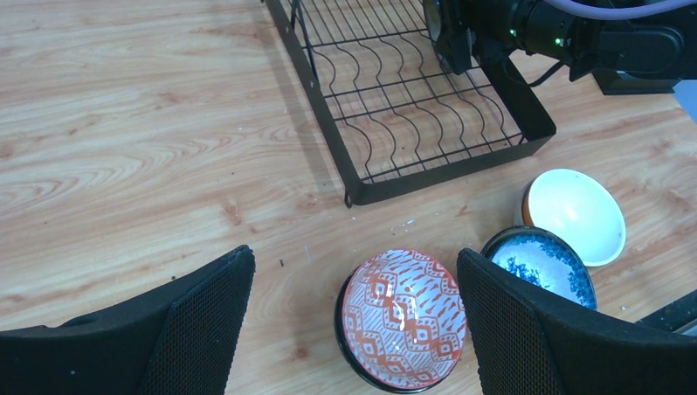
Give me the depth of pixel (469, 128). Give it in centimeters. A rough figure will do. 54 cm
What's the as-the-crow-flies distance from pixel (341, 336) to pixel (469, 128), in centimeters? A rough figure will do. 36 cm
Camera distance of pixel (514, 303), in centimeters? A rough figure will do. 9 cm
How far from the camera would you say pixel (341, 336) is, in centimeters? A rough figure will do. 31 cm
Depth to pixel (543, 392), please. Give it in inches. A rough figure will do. 3 in
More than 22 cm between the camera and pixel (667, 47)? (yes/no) yes
